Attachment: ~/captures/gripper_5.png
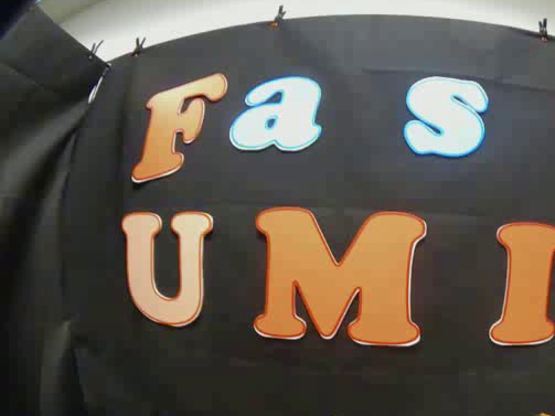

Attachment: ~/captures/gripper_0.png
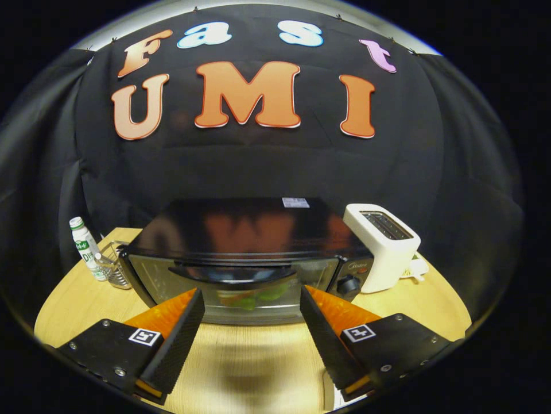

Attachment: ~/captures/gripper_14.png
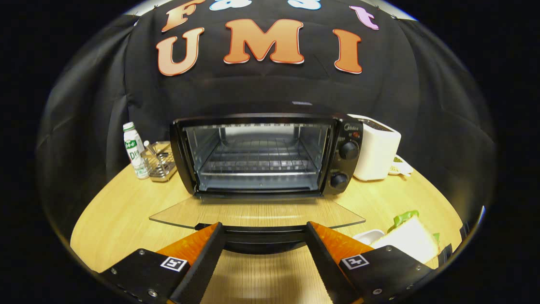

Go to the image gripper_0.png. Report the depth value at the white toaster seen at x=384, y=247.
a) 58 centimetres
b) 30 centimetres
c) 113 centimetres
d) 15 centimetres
b
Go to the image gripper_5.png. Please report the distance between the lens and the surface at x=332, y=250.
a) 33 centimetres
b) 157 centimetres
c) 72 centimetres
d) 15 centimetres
c
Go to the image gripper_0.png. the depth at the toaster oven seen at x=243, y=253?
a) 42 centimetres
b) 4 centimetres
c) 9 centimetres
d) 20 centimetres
d
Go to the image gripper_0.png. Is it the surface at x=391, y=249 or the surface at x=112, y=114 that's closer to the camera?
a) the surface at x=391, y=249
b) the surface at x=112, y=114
a
